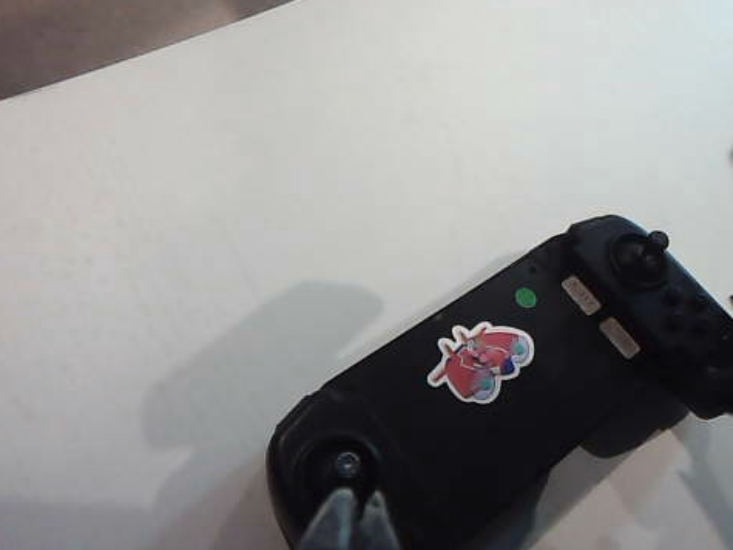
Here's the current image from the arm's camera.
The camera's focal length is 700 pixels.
Question: camera to the spot at pixel (x=310, y=544) longer than camera to the spot at pixel (x=510, y=70)?
A. No
B. Yes
Answer: A. No

Question: Find which of the spot at pixel (x=182, y=405) and the spot at pixel (x=638, y=56) lies farther from the camera.
A. the spot at pixel (x=638, y=56)
B. the spot at pixel (x=182, y=405)
Answer: A. the spot at pixel (x=638, y=56)

Question: What's the range from the camera to the spot at pixel (x=604, y=255)?
A. 32 cm
B. 53 cm
Answer: A. 32 cm

Question: Report the depth value at the spot at pixel (x=553, y=322).
A. 115 cm
B. 220 cm
C. 31 cm
D. 60 cm
Answer: C. 31 cm

Question: Guess how far the spot at pixel (x=662, y=512) is from the lens.
A. 9 cm
B. 32 cm
C. 16 cm
Answer: B. 32 cm

Question: Could you work out the distance between the spot at pixel (x=553, y=322) and the spot at pixel (x=182, y=405)?
A. 57 cm
B. 30 cm
C. 16 cm
Answer: C. 16 cm

